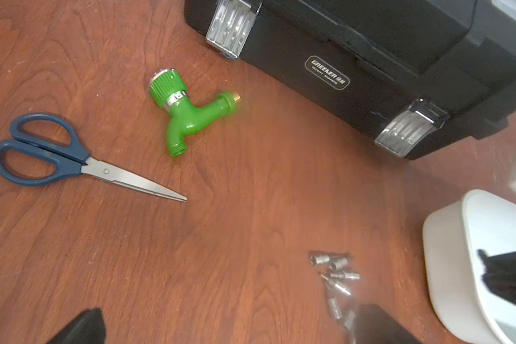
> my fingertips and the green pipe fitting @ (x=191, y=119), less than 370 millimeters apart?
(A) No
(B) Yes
(B)
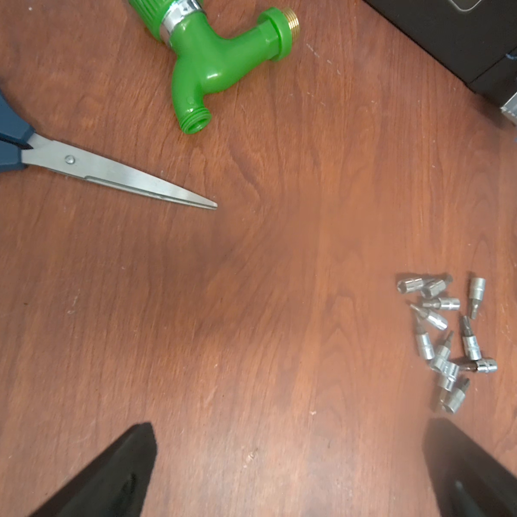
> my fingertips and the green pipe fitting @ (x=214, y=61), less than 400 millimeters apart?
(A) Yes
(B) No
(A)
